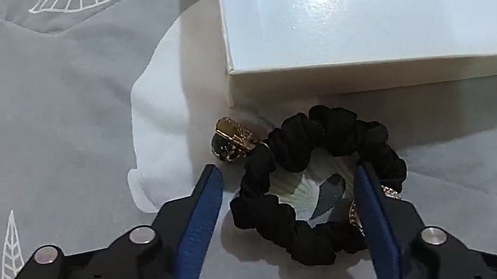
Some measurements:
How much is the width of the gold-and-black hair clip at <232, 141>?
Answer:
15 millimetres.
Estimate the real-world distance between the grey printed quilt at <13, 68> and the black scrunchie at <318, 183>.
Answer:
153 millimetres.
